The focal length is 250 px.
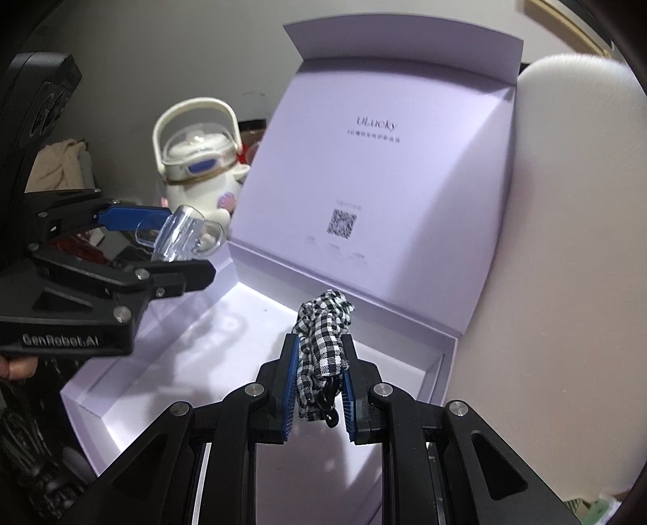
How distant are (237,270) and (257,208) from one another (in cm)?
7.1

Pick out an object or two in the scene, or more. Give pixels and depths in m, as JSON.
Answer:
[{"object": "open lilac box", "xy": [428, 359], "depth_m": 0.174}, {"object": "checked scrunchie", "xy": [321, 343], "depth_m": 0.100}]

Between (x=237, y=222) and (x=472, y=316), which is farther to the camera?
(x=237, y=222)

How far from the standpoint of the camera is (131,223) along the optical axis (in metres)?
0.136

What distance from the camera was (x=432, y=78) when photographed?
14.8 centimetres

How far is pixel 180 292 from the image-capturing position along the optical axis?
11.1 centimetres

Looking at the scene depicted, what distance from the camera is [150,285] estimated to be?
9.2 cm

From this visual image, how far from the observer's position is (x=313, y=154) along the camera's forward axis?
0.633ft

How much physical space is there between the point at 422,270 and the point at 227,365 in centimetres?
17.1

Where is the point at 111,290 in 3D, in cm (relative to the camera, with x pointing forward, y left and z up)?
(7.5, 8.4, -0.6)

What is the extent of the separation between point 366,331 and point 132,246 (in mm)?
393

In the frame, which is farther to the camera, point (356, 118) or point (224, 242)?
point (224, 242)

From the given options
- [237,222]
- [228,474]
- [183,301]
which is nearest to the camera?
[228,474]

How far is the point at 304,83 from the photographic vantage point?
20.0 cm

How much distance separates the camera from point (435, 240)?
15.4 centimetres

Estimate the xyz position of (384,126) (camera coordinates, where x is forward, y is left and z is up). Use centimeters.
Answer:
(16.7, -5.2, 11.8)

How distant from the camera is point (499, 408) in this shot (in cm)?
10.8

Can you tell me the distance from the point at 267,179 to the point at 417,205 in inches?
5.22
